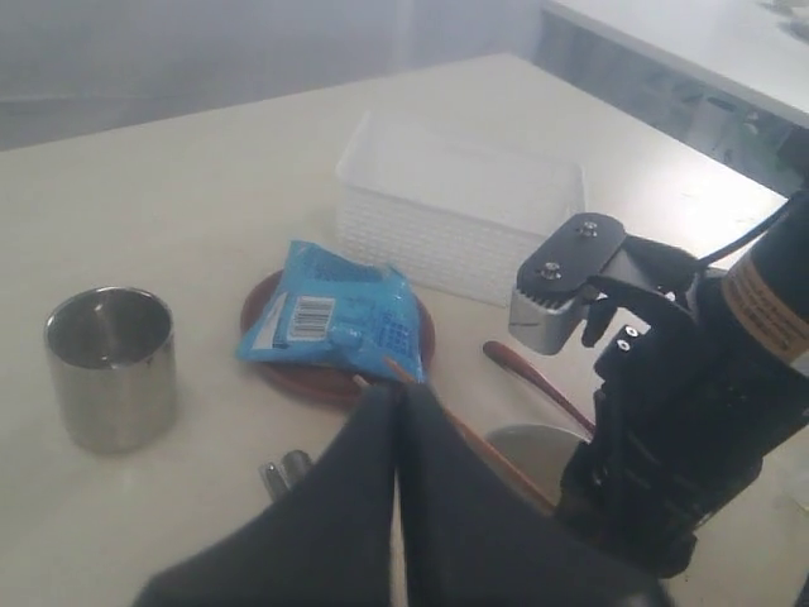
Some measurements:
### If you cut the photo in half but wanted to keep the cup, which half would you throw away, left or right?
right

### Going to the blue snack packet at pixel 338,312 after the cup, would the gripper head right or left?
right

